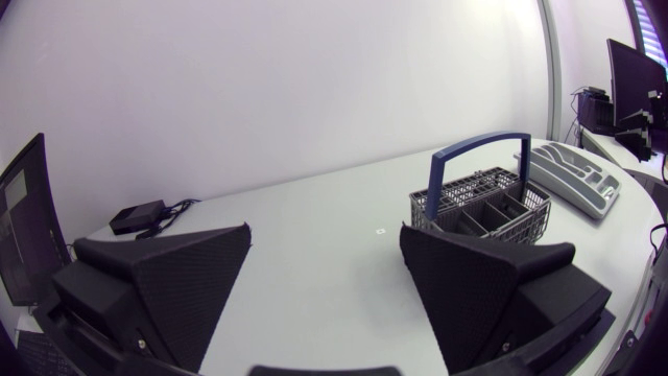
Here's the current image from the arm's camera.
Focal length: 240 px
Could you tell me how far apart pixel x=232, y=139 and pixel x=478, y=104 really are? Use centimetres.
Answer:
approximately 99.0 centimeters
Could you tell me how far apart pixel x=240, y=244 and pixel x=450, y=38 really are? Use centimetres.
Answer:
approximately 98.1 centimeters
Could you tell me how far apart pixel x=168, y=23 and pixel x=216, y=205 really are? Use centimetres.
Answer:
approximately 65.4 centimeters
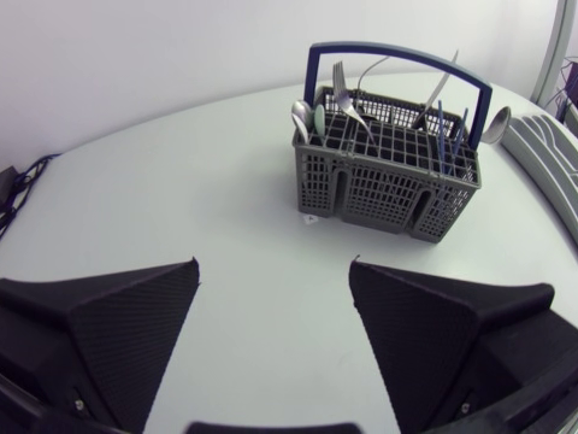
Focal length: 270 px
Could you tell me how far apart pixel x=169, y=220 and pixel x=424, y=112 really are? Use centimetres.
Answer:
approximately 39.7 centimeters
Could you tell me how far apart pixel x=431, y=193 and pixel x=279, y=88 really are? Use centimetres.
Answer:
approximately 45.9 centimeters
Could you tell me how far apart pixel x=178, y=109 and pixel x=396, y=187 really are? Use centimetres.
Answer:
approximately 51.6 centimeters
